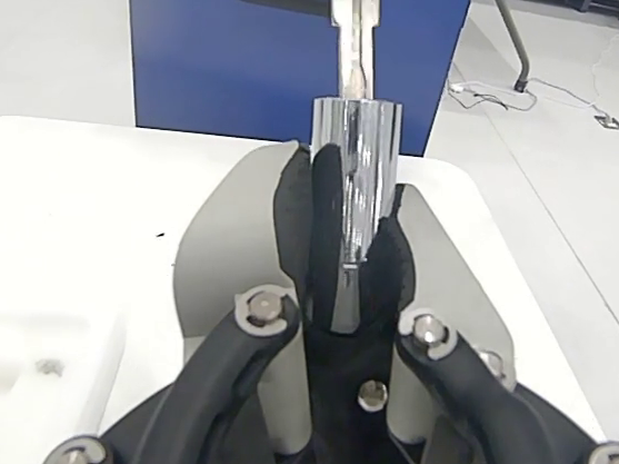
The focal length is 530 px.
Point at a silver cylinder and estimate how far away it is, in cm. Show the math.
Pixel: (362, 131)
Edges: (345, 332), (357, 99)
Size in the image = sqrt((357 - 345)**2 + (332 - 99)**2) = 233 px
True size ~ 5.0 cm
Depth = focal length * true size / size in the image = 530 * 5.0 / 233 = 11.4 cm
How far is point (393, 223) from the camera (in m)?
0.112
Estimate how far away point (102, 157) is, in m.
0.578
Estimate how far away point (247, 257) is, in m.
0.097
